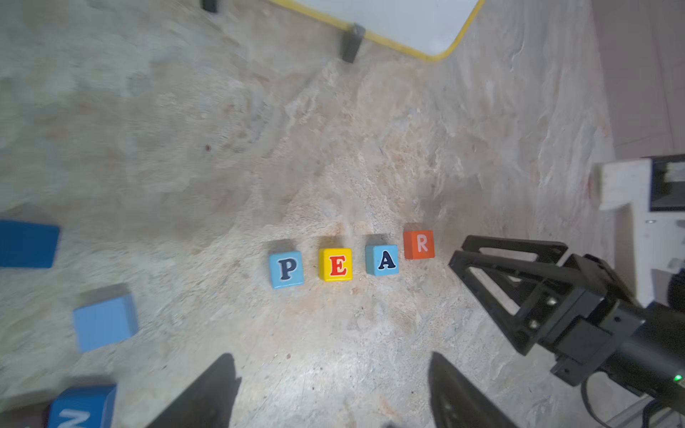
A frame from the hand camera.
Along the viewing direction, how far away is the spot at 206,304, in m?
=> 0.201
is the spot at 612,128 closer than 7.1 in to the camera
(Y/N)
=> N.
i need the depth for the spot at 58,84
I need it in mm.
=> 177
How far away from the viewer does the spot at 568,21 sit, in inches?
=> 15.6
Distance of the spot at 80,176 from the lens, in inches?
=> 7.0
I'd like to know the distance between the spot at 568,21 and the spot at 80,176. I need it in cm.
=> 67.7
